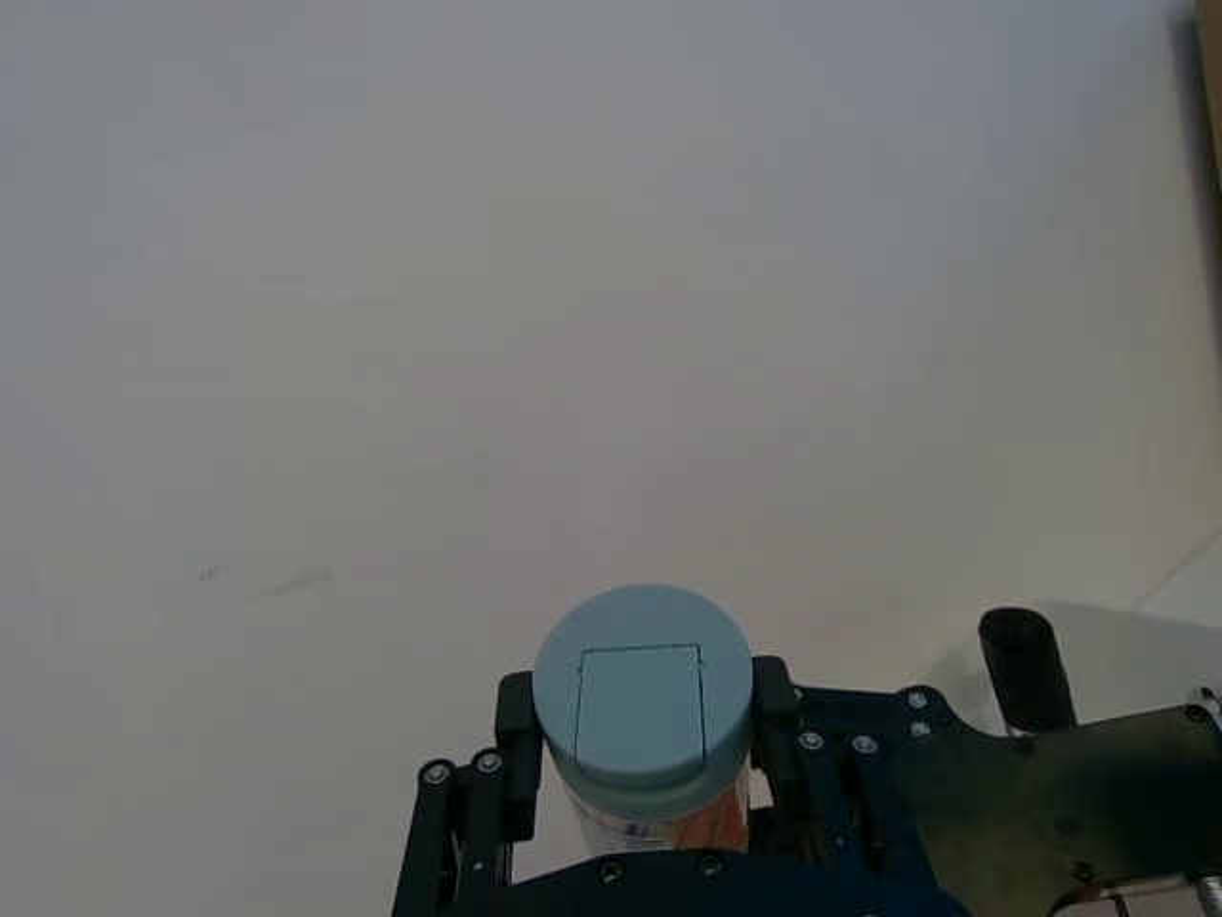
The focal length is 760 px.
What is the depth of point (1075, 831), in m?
0.229
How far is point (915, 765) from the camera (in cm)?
24.6
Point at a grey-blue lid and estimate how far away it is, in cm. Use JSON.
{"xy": [642, 673], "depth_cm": 17.8}
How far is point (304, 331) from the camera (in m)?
0.376
